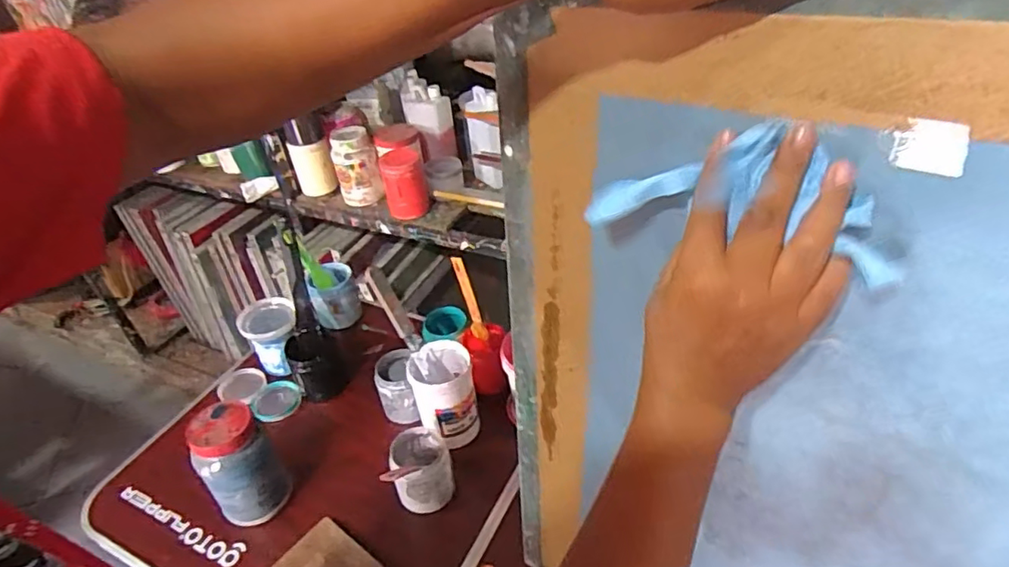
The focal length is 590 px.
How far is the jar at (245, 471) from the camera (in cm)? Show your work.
Opposite edges: (202, 409), (271, 518)
Actual size: about 18.3 cm
Apparent size = sqrt((271 - 202)^2 + (518 - 409)^2) = 129 px
Distance from the camera = focal length * actual size / apparent size = 590 * 18.3 / 129 = 83.7 cm
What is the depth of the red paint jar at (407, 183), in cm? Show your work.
Opposite edges: (396, 149), (413, 220)
Actual size: about 16.3 cm
Apparent size = sqrt((413 - 396)^2 + (220 - 149)^2) = 73 px
Distance from the camera = focal length * actual size / apparent size = 590 * 16.3 / 73 = 131.7 cm
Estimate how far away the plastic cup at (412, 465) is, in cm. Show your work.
Opposite edges: (418, 426), (418, 514)
Actual size: about 12.9 cm
Apparent size = 514 - 426 = 88 px
Distance from the camera = focal length * actual size / apparent size = 590 * 12.9 / 88 = 86.5 cm
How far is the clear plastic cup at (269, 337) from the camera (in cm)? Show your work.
Opposite edges: (274, 297), (274, 376)
Actual size: about 14.5 cm
Apparent size = 376 - 297 = 79 px
Distance from the camera = focal length * actual size / apparent size = 590 * 14.5 / 79 = 108.3 cm
